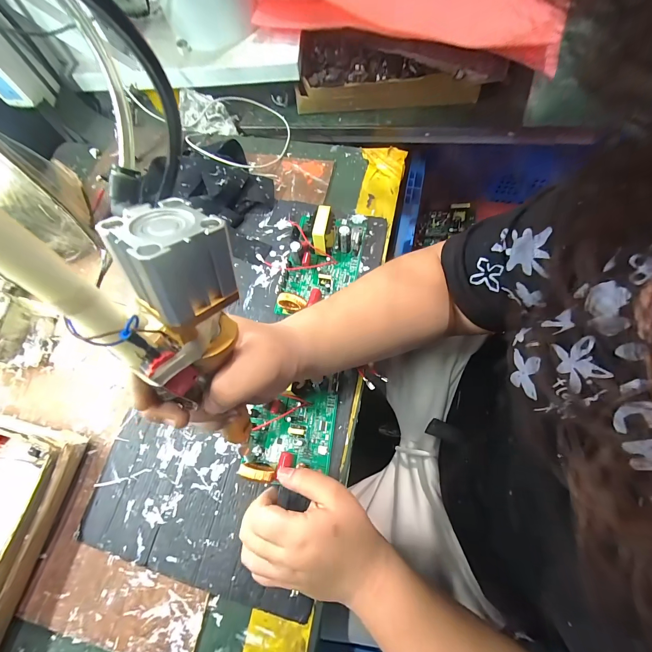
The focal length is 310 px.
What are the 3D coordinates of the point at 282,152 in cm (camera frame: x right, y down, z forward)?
(-7.4, -29.6, 52.4)

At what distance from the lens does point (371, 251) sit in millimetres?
427

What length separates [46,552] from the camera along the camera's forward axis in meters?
0.325

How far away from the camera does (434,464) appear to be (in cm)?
42.6

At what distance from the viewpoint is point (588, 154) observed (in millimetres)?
737

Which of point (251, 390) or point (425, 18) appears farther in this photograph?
point (425, 18)

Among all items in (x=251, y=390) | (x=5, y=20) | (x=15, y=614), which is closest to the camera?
(x=251, y=390)

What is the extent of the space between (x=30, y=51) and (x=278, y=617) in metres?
0.809

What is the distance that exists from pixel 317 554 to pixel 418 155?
787mm

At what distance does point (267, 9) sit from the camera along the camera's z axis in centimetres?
52.9

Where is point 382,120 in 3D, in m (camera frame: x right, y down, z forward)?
(0.102, -0.372, 0.556)

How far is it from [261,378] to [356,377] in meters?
0.184

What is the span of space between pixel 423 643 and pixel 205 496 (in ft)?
0.763

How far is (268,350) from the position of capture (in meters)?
0.201

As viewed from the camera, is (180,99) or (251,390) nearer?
(251,390)

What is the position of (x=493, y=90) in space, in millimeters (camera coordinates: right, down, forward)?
(287, -403, 525)

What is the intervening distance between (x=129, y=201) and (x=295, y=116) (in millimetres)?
547

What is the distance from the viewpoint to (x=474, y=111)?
0.546 metres

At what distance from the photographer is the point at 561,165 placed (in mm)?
761

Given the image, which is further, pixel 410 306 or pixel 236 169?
pixel 236 169

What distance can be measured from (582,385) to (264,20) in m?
0.714

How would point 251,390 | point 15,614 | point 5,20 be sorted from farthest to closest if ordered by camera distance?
point 5,20 → point 15,614 → point 251,390

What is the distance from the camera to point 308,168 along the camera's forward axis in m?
0.504
